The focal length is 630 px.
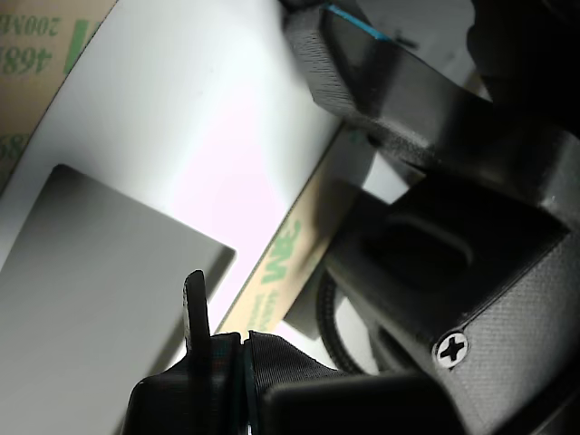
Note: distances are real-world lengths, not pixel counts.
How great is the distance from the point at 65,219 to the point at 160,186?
2.9 centimetres

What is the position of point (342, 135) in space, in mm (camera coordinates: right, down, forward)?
(14, -32, 205)

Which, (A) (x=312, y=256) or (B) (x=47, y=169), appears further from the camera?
(A) (x=312, y=256)

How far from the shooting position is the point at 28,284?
135mm

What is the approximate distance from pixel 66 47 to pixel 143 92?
0.026 meters

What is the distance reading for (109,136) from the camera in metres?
0.135

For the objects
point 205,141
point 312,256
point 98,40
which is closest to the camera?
point 98,40

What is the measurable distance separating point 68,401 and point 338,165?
0.386ft

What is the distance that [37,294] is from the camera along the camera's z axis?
0.138 m

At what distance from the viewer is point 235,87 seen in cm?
15.9

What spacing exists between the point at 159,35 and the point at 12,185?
1.85 inches

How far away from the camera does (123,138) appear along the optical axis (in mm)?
138

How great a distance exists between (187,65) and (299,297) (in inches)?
4.55

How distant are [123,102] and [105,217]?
30mm

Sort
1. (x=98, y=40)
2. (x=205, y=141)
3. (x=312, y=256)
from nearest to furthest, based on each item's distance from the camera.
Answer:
1. (x=98, y=40)
2. (x=205, y=141)
3. (x=312, y=256)

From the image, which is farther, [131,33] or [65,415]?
[65,415]

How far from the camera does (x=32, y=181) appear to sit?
0.404 feet

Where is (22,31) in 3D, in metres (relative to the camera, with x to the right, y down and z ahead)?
(-0.054, -0.039, 0.103)

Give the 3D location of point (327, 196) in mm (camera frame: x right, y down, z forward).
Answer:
(9, -12, 215)

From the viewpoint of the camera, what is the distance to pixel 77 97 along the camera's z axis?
4.82 inches

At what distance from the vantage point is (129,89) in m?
0.133

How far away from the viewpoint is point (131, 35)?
0.126 metres

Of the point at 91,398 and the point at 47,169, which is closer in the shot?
the point at 47,169
